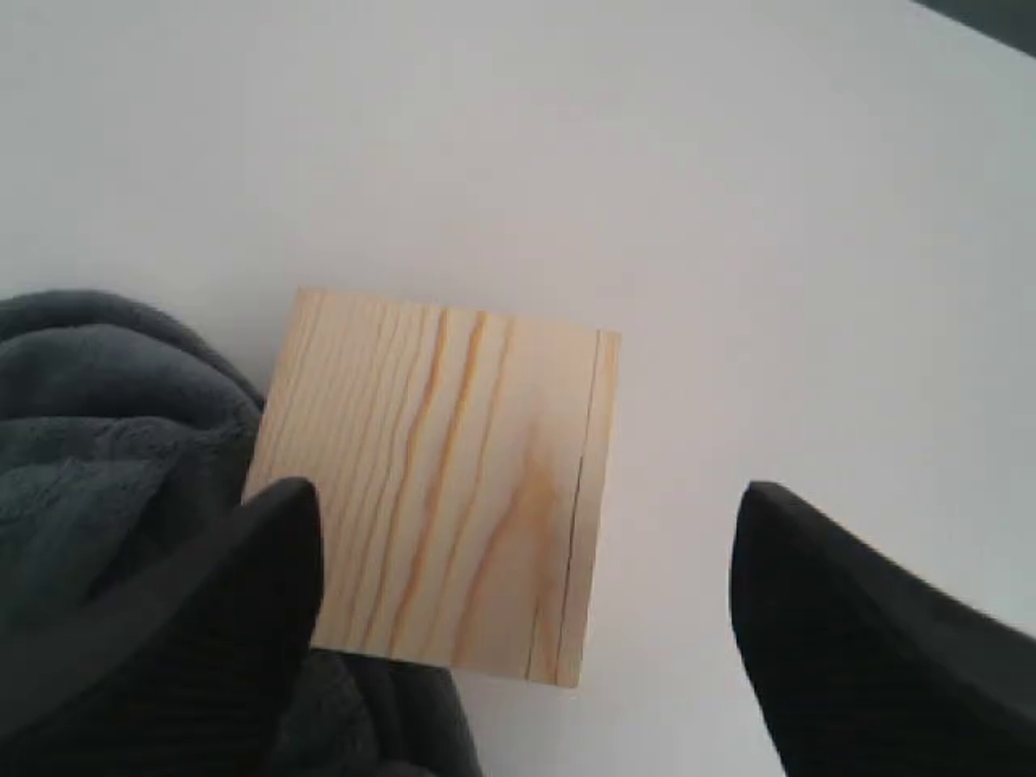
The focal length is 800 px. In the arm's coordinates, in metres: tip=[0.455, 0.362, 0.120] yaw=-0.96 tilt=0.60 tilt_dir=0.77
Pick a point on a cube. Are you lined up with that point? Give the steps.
Cube: at (439, 483)
Spot straight below the gripper: (540, 574)
Gap right in the picture: about -0.022 m
Gap up in the picture: about 0.018 m
Picture right, in the arm's axes = (cos(yaw), sin(yaw)) = (cos(-0.96), sin(-0.96)) = (0.574, -0.819)
Picture up, in the arm's axes = (-sin(yaw), cos(yaw)) = (0.819, 0.574)
Move = gap right * picture right + gap up * picture up = -0.022 * (0.574, -0.819) + 0.018 * (0.819, 0.574) = (0.002, 0.028) m
Target = tip + move = (0.455, 0.362) + (0.002, 0.028) = (0.457, 0.390) m
Length of the move = sqrt(0.002^2 + 0.028^2) = 0.028 m
Lined up (within 0.02 m)? 0.028 >= 0.02, so no
